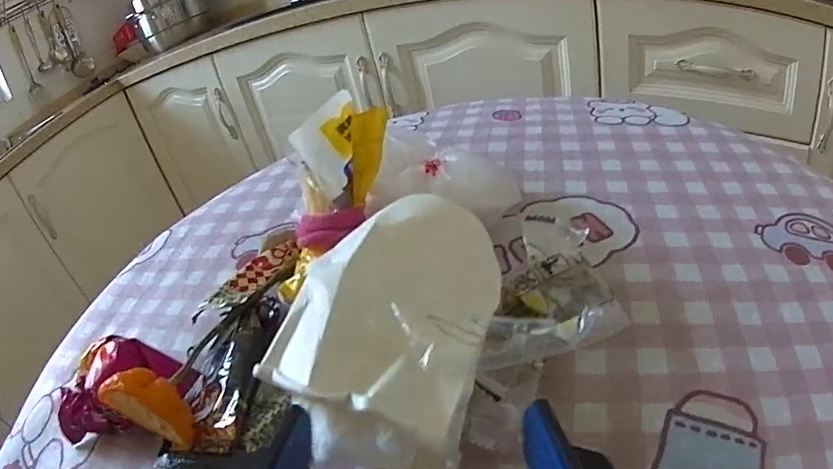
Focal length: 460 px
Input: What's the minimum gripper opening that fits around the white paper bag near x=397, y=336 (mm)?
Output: 58 mm
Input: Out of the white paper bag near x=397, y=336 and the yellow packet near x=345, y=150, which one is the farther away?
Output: The yellow packet
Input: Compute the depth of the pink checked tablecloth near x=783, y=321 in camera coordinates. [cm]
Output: 14.3 cm
